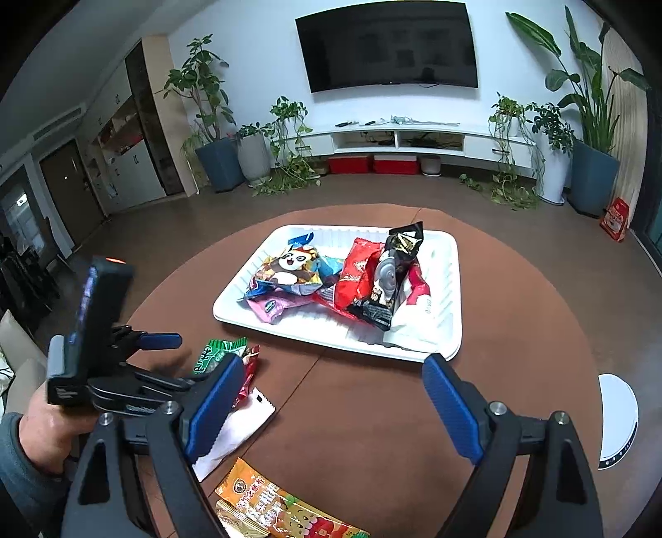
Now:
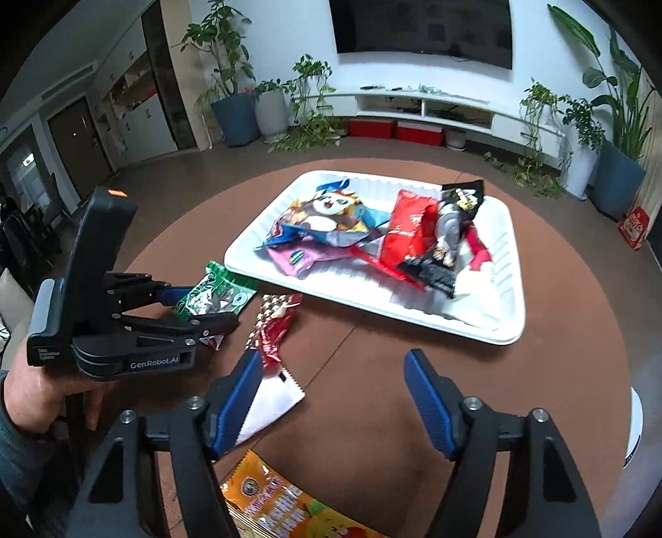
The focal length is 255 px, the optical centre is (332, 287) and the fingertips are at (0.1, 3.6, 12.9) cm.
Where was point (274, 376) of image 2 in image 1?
[247, 408]
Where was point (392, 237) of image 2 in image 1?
[342, 284]
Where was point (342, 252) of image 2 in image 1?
[306, 299]
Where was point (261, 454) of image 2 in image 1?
[248, 460]
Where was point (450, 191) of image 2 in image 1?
[392, 236]
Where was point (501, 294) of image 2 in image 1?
[443, 320]
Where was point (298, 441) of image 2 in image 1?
[274, 449]
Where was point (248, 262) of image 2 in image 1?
[232, 311]
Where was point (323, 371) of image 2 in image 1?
[293, 396]
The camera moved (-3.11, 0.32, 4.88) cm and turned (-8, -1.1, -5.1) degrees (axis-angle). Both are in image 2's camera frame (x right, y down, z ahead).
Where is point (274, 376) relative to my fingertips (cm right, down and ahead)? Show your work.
Same point in image 1: (247, 408)
Lens distortion: too large to triangulate
Depth by eye ≈ 16.5 cm
Right of the camera ≈ -4.0 cm
Down from the camera ≈ 6.1 cm
From the fingertips = (right, down, depth) - fingertips = (-4.0, 6.1, 16.5) - (0.1, 3.6, 12.9) = (-4.1, 2.5, 3.6) cm
Between the fingers? no
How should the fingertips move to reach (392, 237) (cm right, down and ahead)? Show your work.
Same point in image 1: (342, 284)
Lens distortion: small
Corrected for the turn = (342, 284) rotated by (8, 1.1, 5.1) degrees = (349, 249)
Shift in x = 349 - 392 = -43 px
Pixels from centre = 349 - 332 = 17 px
Depth = (focal length · move right - pixels from centre · move ahead) / shift = (255 · (-3.11) - 17 · 4.88) / (-43) = (-793.05 - 82.96) / (-43) = -876.01 / (-43) = 20.4 cm
Right of the camera ≈ 4.9 cm
Down from the camera ≈ -4.2 cm
From the fingertips = (right, down, depth) - fingertips = (4.9, -4.2, 20.4) - (0.1, 3.6, 12.9) = (4.8, -7.8, 7.5) cm
Between the fingers? no
